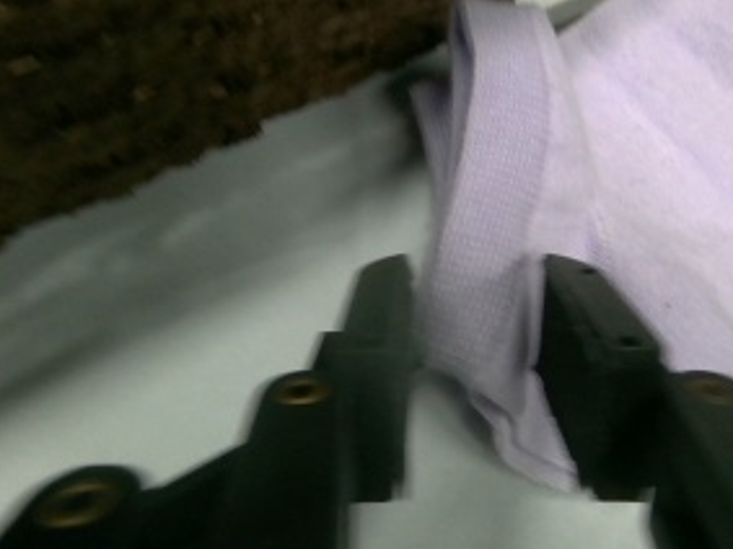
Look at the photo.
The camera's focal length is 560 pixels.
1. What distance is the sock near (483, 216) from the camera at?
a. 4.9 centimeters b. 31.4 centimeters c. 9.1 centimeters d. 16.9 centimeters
c
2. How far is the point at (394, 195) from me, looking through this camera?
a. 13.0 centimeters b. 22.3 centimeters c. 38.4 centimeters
a
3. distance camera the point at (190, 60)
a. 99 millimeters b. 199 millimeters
a
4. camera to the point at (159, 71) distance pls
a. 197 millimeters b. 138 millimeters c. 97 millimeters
c
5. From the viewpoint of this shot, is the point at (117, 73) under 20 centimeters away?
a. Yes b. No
a
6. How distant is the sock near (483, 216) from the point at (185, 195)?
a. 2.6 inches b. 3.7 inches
a
